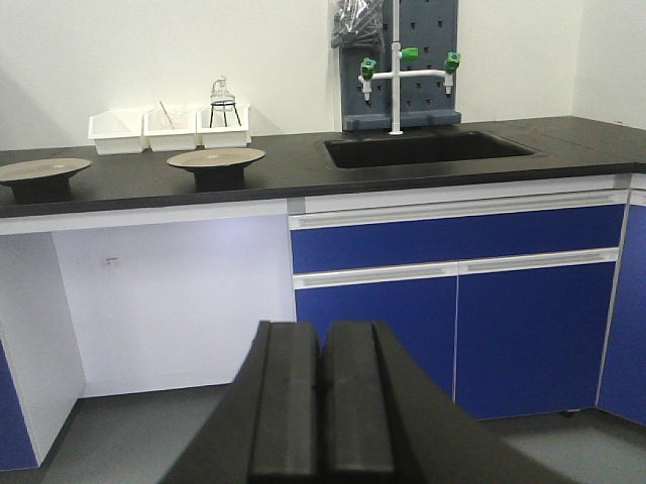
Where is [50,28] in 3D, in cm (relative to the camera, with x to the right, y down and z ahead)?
(-85.7, -63.1, 159.7)

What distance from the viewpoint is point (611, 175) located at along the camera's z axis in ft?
3.71

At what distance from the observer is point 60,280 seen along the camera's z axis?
145.8 cm

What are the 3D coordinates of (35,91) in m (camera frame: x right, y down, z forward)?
(-0.935, -0.447, 1.652)

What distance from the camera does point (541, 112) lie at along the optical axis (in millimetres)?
1820

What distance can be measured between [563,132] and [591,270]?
19.75 inches

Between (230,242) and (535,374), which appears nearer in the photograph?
(535,374)

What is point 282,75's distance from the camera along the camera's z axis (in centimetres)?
169.8

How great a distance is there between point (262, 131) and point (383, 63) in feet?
1.54

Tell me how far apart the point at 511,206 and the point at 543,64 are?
2.919ft

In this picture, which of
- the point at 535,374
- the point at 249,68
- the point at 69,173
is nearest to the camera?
the point at 69,173

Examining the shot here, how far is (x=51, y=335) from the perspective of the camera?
4.591ft

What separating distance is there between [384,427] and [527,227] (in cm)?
116.6

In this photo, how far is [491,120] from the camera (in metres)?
1.81

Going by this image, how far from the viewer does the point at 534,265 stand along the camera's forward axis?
118.5cm

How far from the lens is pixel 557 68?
69.73 inches

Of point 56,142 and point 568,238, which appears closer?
point 568,238

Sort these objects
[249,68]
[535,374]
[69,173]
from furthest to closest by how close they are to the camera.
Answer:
[249,68] > [535,374] > [69,173]

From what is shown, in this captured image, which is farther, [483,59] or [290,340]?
[483,59]

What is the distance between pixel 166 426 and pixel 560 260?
118.0 centimetres

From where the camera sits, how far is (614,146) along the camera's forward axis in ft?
4.22

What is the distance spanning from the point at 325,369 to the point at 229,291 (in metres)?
1.47

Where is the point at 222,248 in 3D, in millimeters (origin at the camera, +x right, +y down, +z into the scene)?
(-295, 63, 1484)
